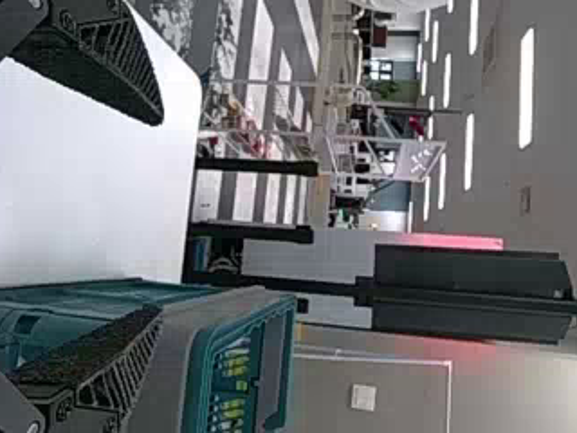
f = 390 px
**Question:** What's the distance to point column 487, row 217 from the camera position? I need it in m. Number only.
**Answer:** 4.51

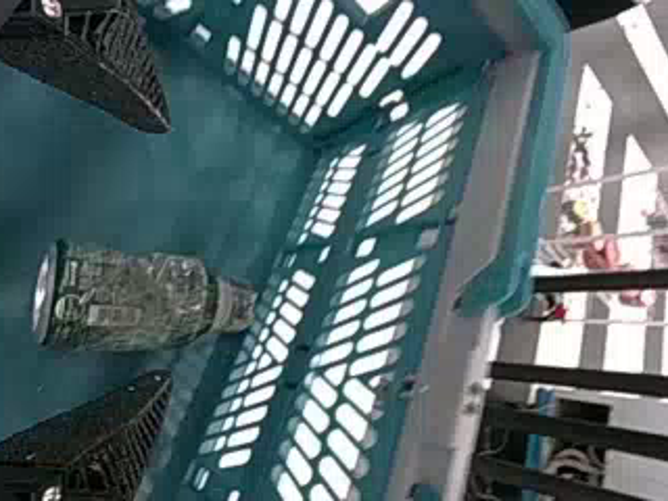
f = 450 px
**Question:** What's the distance to the bottle at column 138, row 301 from the camera position? I need it in m. Number only.
**Answer:** 0.27

